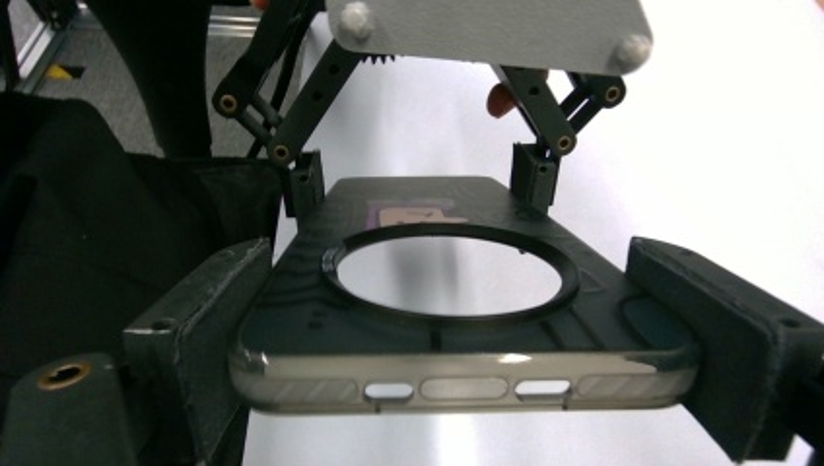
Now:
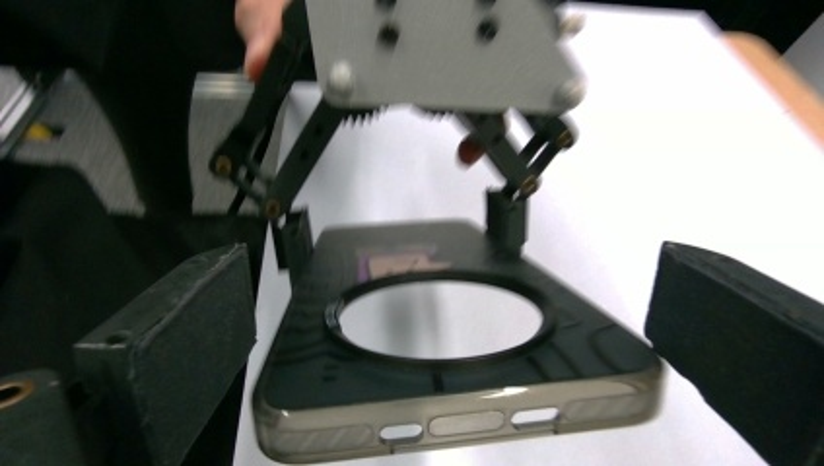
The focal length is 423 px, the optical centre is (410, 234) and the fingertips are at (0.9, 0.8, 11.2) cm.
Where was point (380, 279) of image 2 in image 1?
[388, 229]
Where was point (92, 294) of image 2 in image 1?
[109, 234]
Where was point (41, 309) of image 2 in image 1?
[59, 247]
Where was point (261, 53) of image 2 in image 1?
out of view
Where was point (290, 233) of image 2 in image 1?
[299, 178]
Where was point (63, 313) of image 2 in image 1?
[80, 252]
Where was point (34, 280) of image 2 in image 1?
[50, 218]
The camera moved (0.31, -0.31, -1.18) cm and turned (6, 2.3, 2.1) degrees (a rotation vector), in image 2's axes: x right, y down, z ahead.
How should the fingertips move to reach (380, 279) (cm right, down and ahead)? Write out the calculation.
Same point in image 1: (388, 229)
Lens distortion: small
Corrected for the turn = (388, 229) rotated by (-6, -2.3, -2.1) degrees = (371, 275)
Parallax in x = 371 − 380 = -9 px, too small to triangulate
Depth ≈ 14.4 cm
Right of the camera = (x − centre x) × depth / focal length = (380 − 410) × 14.4 / 423 = -1.0 cm
Down from the camera = (y − centre y) × depth / focal length = (279 − 234) × 14.4 / 423 = 1.5 cm
From the fingertips = (right, down, depth) − fingertips = (-1.0, 1.5, 14.4) − (0.9, 0.8, 11.2) = (-1.9, 0.7, 3.2) cm
Between the fingers? no
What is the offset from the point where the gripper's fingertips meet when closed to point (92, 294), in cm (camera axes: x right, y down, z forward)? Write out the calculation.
Same point in image 1: (109, 234)
Lens distortion: small
Corrected for the turn = (109, 234) rotated by (-6, -2.3, -2.1) degrees = (81, 291)
Parallax in x = 81 − 92 = -11 px
Pixels from centre = 81 − 410 = -329 px
Depth = (focal length × move right − pixels from centre × move ahead) / parallax = (423 × 0.31 − (-329) × (-1.18)) / (-11) = (131.13 − 388.22) / (-11) = -257.09 / (-11) = 23.4 cm
Right of the camera ≈ -17.8 cm
Down from the camera ≈ 3.4 cm
From the fingertips = (right, down, depth) − fingertips = (-17.8, 3.4, 23.4) − (0.9, 0.8, 11.2) = (-18.7, 2.6, 12.2) cm
Between the fingers? no
